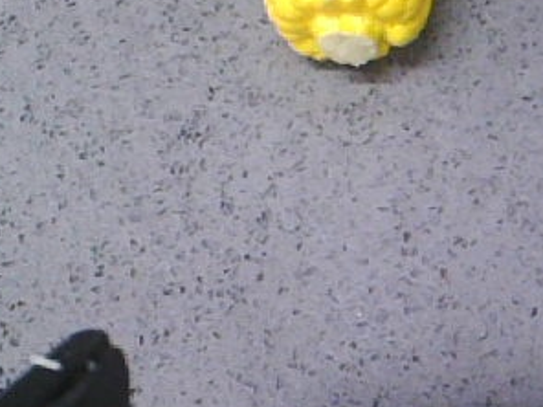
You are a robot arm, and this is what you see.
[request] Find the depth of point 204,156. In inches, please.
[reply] 10.7 in
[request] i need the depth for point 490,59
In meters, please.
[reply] 0.281 m
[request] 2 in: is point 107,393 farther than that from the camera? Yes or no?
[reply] yes
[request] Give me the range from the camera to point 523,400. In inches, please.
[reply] 9.4 in
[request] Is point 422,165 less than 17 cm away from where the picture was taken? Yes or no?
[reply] no
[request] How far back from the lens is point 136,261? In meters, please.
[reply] 0.261 m
